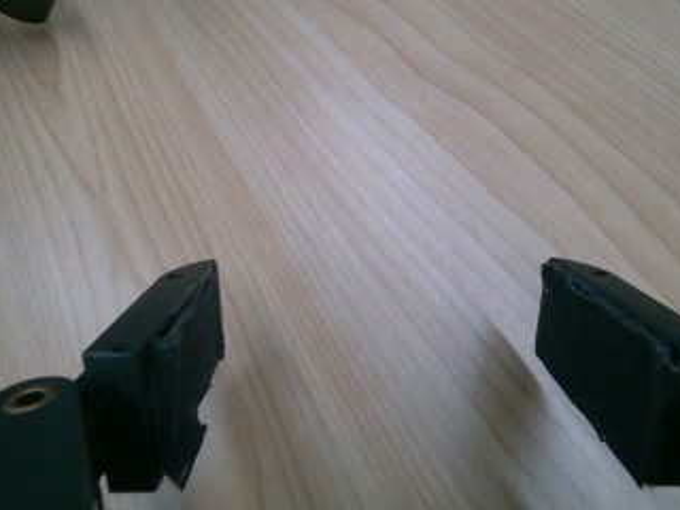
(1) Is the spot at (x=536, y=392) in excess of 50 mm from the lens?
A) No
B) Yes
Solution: B
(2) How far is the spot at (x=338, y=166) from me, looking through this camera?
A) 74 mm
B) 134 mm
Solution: B
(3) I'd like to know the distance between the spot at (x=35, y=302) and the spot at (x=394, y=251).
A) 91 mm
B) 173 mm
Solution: A
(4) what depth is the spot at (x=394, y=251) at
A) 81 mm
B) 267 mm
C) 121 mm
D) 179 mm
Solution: C
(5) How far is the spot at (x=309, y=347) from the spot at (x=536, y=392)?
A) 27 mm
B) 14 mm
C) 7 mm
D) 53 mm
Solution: D
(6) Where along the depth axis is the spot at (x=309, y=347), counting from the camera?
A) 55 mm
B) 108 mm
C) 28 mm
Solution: B
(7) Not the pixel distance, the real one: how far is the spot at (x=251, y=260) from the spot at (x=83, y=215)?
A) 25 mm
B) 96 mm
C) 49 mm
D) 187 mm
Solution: C
